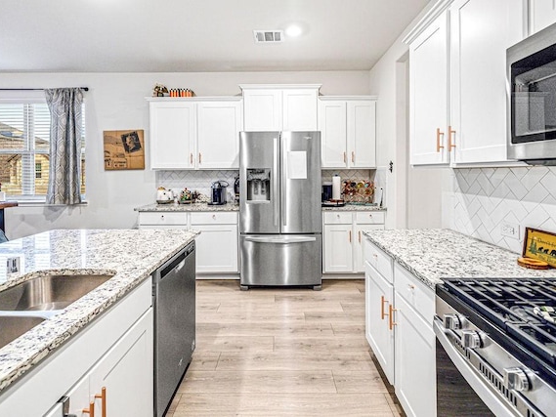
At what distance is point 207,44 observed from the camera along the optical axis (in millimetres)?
4171

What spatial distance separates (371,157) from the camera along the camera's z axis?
16.0 ft

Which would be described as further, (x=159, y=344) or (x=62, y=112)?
(x=62, y=112)

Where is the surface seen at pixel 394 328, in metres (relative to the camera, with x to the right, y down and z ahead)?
(0.63, 0.65, 2.10)

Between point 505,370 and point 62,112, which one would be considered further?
point 62,112

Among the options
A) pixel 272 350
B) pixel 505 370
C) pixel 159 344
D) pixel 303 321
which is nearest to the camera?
pixel 505 370

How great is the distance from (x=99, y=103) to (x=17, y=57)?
100 centimetres

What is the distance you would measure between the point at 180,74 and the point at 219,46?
121 centimetres

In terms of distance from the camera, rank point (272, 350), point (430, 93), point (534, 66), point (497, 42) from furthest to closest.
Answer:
1. point (272, 350)
2. point (430, 93)
3. point (497, 42)
4. point (534, 66)

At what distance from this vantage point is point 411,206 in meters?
4.20

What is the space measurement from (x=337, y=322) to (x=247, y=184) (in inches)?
73.2

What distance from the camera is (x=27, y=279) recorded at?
62.6 inches

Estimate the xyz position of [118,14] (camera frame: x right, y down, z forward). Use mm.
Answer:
(-1383, -1690, 3416)

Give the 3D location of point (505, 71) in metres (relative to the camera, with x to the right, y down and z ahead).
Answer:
(0.87, -0.52, 1.47)

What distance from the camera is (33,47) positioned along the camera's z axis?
14.0 ft

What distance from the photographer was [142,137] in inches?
208

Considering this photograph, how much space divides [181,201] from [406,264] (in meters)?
3.76

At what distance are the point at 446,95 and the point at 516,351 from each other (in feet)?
4.96

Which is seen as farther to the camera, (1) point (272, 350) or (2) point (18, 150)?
(2) point (18, 150)

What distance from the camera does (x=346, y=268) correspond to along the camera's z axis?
4696 millimetres

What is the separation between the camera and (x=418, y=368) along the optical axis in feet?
5.60

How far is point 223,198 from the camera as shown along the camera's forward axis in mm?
5061

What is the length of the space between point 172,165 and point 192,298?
9.00 ft
